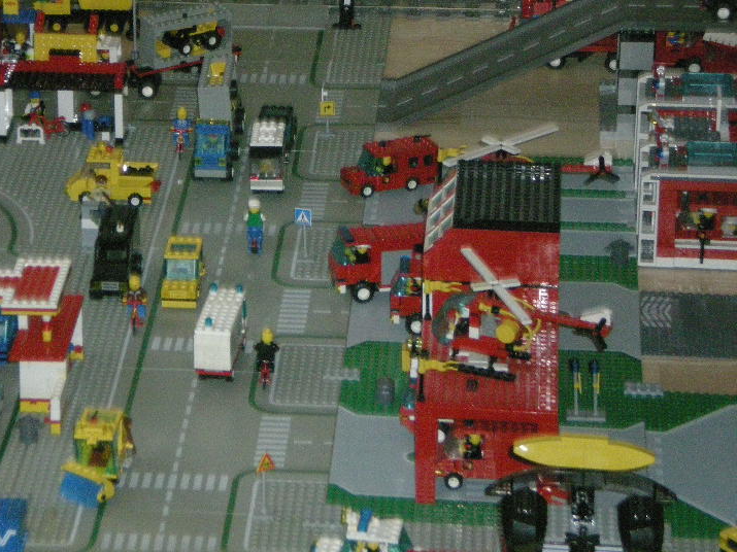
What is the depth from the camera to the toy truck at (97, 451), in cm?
282.1
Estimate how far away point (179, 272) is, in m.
3.20
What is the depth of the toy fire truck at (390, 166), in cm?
344.4
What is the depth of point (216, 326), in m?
3.06
